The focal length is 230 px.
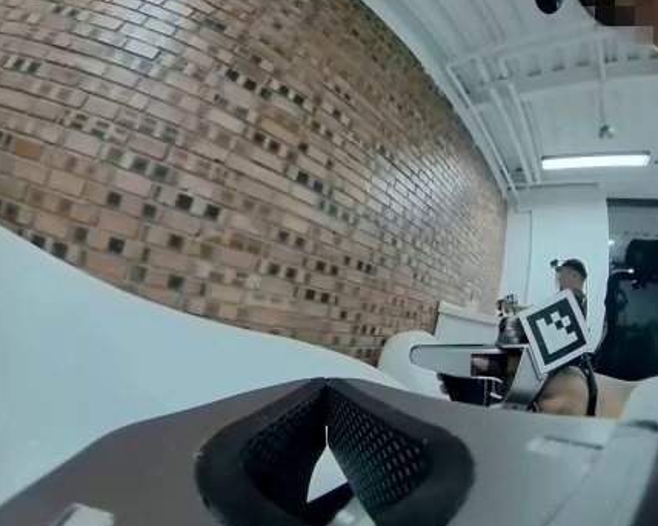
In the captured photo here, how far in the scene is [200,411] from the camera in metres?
0.071

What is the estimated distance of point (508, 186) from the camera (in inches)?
108.51

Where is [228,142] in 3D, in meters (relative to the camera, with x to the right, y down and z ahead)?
(-0.319, -0.387, 0.647)

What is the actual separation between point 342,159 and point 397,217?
0.446m

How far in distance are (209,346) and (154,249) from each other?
32.5cm

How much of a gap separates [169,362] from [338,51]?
1.422 m

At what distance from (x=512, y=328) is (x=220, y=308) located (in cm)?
72.8

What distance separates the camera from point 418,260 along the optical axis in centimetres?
135.0

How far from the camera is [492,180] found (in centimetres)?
231.1

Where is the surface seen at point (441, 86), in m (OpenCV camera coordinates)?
(0.932, -1.407, 1.497)

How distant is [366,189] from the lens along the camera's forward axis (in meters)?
1.035

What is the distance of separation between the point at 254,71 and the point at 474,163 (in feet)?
6.826

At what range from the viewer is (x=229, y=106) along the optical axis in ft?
2.068

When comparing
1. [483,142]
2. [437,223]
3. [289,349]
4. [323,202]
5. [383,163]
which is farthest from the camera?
[483,142]

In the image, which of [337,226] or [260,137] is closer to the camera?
[260,137]

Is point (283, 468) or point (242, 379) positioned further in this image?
point (242, 379)

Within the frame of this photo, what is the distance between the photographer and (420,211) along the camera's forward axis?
4.347 feet

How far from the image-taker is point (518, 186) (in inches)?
103.62

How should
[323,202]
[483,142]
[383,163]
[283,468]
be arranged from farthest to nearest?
[483,142] > [383,163] > [323,202] > [283,468]

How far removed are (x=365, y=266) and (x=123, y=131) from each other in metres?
1.038

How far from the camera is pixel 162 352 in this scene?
52.7 centimetres

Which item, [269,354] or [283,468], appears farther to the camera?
[269,354]

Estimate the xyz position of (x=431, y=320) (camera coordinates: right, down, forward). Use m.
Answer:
(0.708, 0.400, 1.526)
